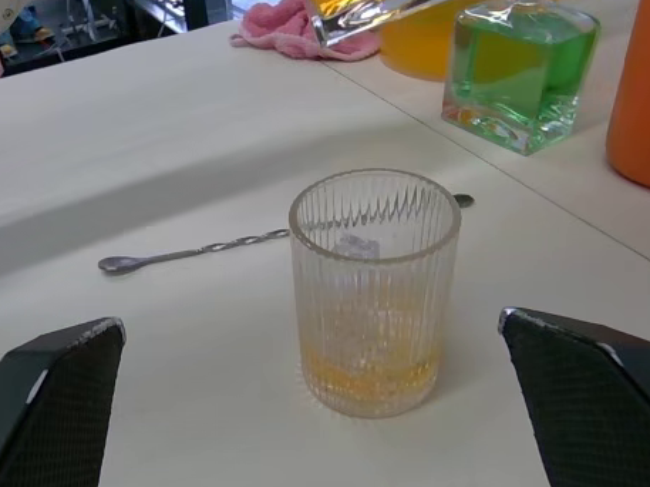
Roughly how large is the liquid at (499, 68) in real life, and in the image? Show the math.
Real span: about 9.8 cm
Opposite edges: (454, 56), (579, 90)
Span in the image = sqrt((579 - 454)^2 + (90 - 56)^2) = 130 px
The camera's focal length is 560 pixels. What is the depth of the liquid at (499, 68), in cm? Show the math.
Depth = focal length * real span / span in the image = 560 * 9.8 / 130 = 42.2 cm
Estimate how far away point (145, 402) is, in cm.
28.0
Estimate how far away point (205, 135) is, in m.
0.491
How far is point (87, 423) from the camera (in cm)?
8.3
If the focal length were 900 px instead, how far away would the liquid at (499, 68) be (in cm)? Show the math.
Depth = focal length * real span / span in the image = 900 * 9.8 / 130 = 67.8 cm
